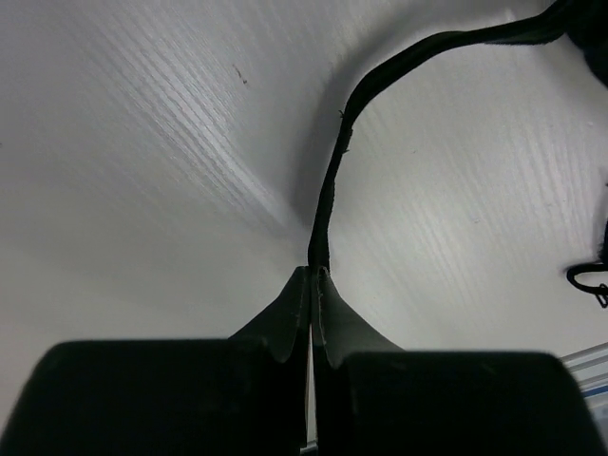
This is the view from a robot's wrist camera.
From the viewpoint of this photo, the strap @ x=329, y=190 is 5.7 in away.
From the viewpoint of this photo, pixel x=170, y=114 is 4.8 in away.
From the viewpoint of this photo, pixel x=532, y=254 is 7.2 in away.
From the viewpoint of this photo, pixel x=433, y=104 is 5.0 in away.
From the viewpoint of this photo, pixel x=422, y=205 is 6.2 in away.
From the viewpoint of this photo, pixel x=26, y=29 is 4.0 in away.
